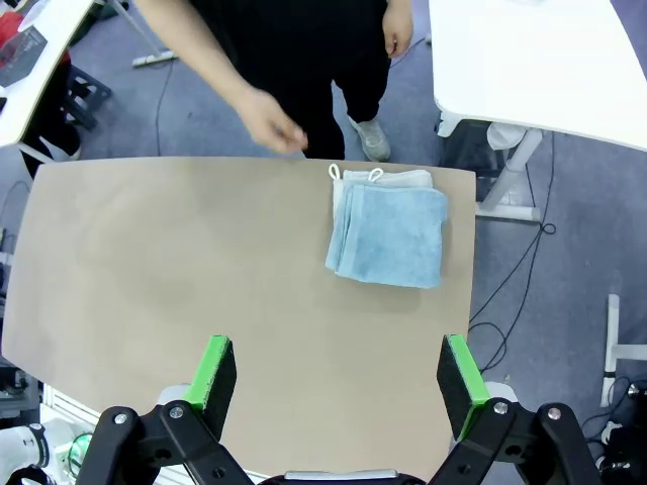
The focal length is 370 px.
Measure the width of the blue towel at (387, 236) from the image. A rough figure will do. around 18 cm
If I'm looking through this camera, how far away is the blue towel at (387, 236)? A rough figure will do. around 57 cm
